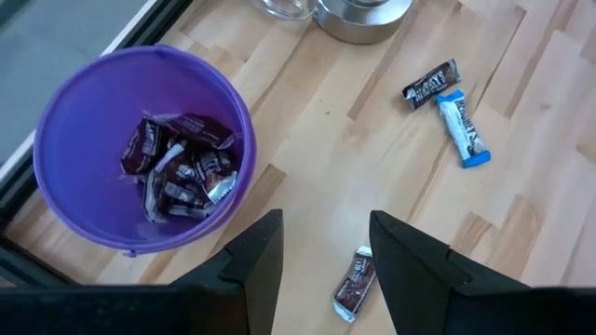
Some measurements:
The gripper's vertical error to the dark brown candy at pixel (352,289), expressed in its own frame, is 16.3 cm down.
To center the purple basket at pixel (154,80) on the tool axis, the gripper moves 13.4 cm to the left and 4.0 cm up.
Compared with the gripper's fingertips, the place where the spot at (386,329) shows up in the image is lower.
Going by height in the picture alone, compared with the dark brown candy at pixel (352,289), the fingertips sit higher.
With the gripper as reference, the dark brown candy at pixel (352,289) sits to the right.
